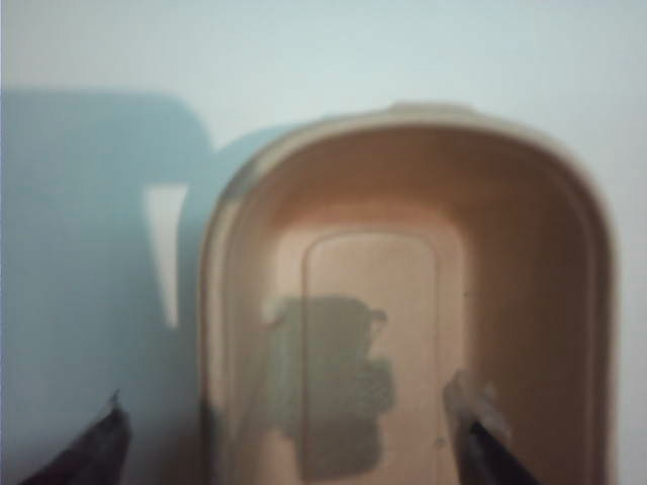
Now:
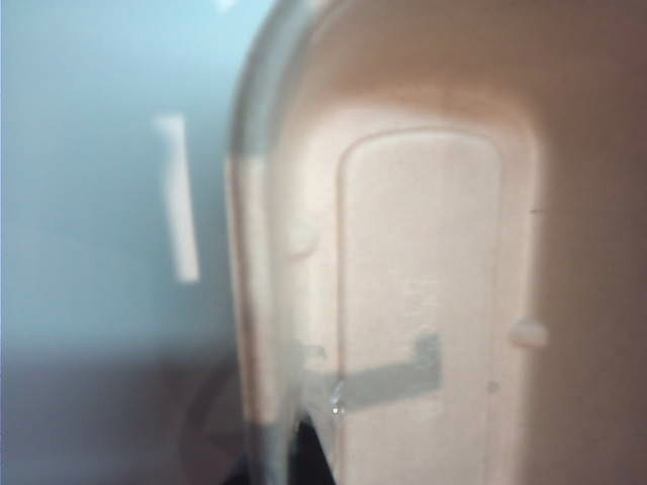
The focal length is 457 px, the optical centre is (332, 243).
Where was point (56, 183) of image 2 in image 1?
[59, 256]
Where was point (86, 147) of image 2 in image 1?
[79, 224]
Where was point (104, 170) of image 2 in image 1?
[95, 240]
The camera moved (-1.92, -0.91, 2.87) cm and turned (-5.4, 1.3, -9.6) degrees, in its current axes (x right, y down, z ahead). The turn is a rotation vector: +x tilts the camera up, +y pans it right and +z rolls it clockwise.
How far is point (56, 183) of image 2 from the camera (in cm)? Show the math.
Same point in image 1: (59, 256)
Lens distortion: small
Without the rotation = (59, 256) rotated by (5.4, -1.3, 9.6) degrees = (48, 165)
Parallax in y = 165 - 183 = -18 px
Pixels from centre = 165 - 243 = -78 px
Depth = (focal length × move down - pixels from centre × move ahead) / parallax = (457 × (-0.91) - (-78) × 2.87) / (-18) = (-415.87 - (-223.86)) / (-18) = -192.01 / (-18) = 10.7 cm
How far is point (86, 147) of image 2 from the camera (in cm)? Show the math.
Same point in image 1: (79, 224)
Lens distortion: small
Without the rotation = (79, 224) rotated by (5.4, -1.3, 9.6) degrees = (73, 136)
Parallax in x = 73 - 86 = -13 px
Pixels from centre = 73 - 332 = -259 px
Depth = (focal length × move right - pixels from centre × move ahead) / parallax = (457 × (-1.92) - (-259) × 2.87) / (-13) = (-877.44 - (-743.33)) / (-13) = -134.11 / (-13) = 10.3 cm
